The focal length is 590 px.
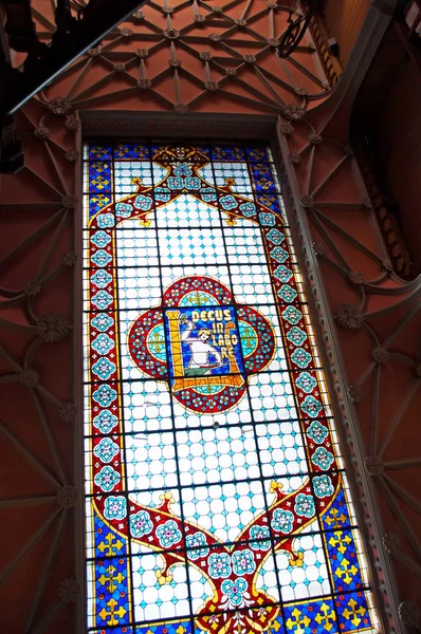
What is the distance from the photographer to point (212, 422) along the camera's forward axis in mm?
8820

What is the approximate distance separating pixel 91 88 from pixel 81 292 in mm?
4425

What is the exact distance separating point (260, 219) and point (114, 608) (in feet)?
22.4

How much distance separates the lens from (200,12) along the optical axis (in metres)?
13.0

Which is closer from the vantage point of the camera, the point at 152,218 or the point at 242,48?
the point at 152,218

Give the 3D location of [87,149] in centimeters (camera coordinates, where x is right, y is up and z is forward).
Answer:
(-234, 319, 1129)

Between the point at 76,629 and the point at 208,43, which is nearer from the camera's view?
the point at 76,629

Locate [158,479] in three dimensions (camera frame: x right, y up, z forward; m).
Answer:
(-0.73, -2.27, 8.29)

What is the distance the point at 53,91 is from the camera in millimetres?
11156

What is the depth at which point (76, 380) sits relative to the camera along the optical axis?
8.54 meters

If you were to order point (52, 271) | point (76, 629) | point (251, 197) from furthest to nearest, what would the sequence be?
point (251, 197)
point (52, 271)
point (76, 629)

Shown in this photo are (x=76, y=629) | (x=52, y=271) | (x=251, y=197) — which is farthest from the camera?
(x=251, y=197)

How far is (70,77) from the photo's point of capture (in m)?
11.4

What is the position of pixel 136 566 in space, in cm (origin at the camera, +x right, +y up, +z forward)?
(-95, -325, 770)

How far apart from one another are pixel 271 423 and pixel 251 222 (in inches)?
154

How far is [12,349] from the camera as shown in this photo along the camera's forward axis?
854cm

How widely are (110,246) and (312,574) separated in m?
6.02

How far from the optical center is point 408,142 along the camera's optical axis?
1068 cm

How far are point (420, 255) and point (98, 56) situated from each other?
7.29m

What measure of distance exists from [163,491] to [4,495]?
208 centimetres

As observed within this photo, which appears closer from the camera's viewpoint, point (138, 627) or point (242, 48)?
point (138, 627)

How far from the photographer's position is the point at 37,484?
7855mm

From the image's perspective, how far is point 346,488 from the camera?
8609mm
